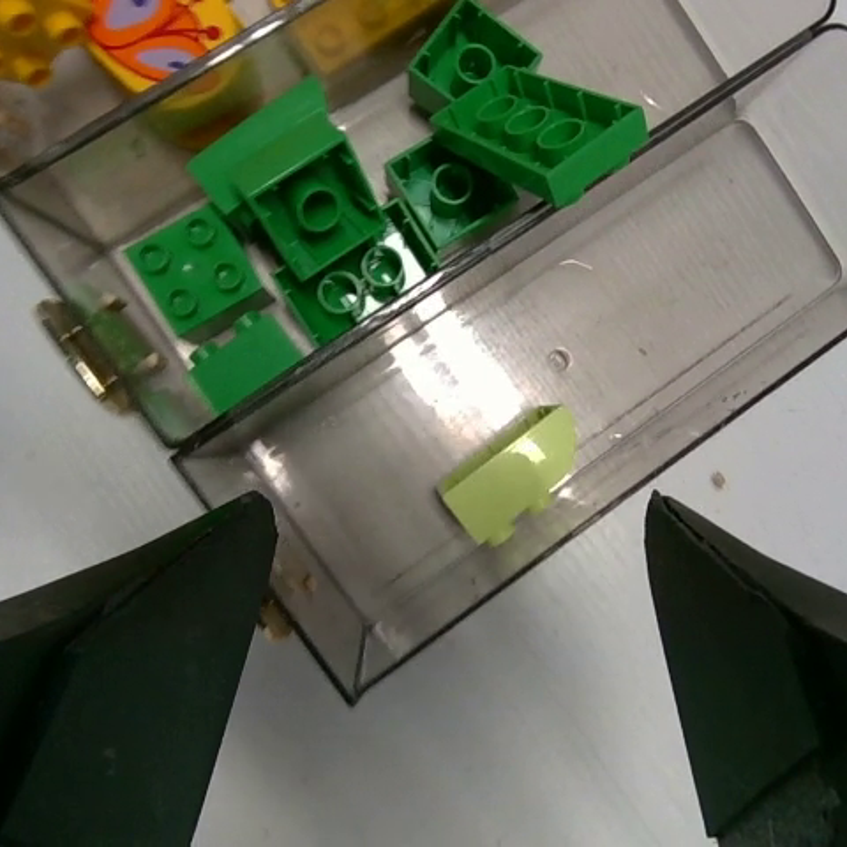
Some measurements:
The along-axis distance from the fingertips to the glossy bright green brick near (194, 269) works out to 9.2 centimetres.
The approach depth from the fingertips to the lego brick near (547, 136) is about 9.7 centimetres.
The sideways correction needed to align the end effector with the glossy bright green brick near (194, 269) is 8.5 centimetres to the left.
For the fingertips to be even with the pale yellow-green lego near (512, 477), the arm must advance 4.3 centimetres.
